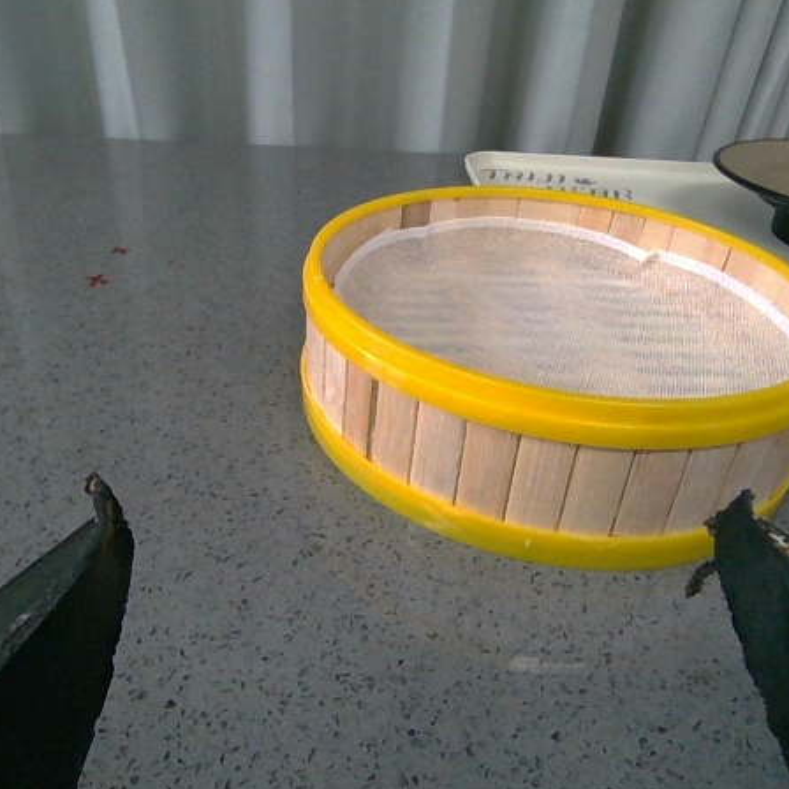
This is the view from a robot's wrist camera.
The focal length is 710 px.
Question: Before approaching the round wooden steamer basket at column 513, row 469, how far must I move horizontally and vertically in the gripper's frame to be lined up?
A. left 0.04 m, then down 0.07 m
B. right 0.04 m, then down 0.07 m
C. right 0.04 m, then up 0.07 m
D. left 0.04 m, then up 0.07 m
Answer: B.

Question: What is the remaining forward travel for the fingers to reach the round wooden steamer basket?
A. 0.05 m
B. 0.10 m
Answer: B.

